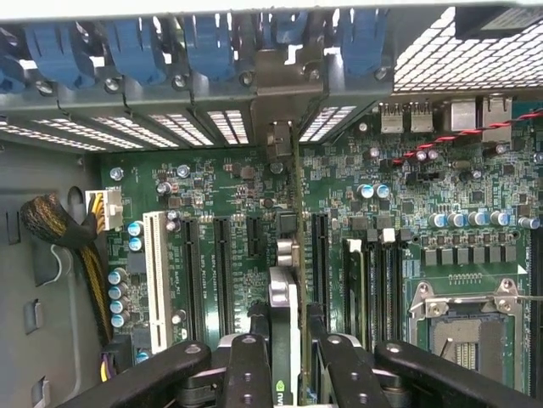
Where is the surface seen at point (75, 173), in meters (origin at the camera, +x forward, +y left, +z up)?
(0.195, 0.115, 0.020)

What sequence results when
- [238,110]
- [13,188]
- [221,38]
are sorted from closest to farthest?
[221,38]
[238,110]
[13,188]

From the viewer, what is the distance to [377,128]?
21.0 centimetres

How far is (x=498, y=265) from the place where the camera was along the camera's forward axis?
8.60 inches

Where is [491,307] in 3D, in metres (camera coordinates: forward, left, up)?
(0.218, -0.146, -0.065)

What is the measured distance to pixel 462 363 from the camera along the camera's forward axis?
220 mm

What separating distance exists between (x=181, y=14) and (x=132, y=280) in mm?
187

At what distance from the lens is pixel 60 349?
0.17 m

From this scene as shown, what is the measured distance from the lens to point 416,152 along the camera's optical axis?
203 mm

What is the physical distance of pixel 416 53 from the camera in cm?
12.6

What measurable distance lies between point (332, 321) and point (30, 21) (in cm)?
20.8

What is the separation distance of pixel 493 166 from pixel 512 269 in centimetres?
6.9

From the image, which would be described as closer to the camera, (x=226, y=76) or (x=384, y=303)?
(x=226, y=76)

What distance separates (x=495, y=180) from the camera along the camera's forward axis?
0.22m

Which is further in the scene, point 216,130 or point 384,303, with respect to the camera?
point 384,303

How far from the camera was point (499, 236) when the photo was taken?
0.711 feet

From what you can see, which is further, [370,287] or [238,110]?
[370,287]

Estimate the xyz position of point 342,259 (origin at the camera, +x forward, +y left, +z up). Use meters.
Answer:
(0.216, -0.046, -0.033)

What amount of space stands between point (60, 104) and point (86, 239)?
7.8 centimetres

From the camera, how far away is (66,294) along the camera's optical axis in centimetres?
18.2

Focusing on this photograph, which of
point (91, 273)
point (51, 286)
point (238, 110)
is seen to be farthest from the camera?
point (91, 273)

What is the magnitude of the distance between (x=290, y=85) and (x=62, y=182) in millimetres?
146

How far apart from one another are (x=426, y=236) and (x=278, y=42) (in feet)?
0.56
